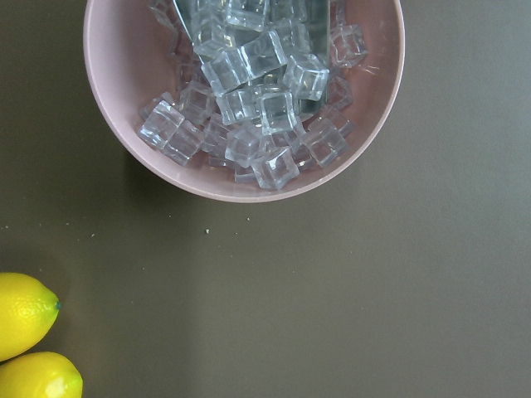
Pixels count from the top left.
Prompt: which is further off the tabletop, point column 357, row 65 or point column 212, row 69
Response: point column 212, row 69

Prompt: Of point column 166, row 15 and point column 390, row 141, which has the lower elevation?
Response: point column 390, row 141

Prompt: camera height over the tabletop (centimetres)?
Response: approximately 34.1cm

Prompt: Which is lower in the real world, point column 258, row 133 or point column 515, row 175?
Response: point column 515, row 175

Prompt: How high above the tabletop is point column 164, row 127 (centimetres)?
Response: approximately 6.7cm

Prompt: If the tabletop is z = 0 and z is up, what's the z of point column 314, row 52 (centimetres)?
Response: approximately 8.4cm

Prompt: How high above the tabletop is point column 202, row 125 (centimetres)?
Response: approximately 5.4cm

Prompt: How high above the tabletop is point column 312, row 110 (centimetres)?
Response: approximately 7.3cm

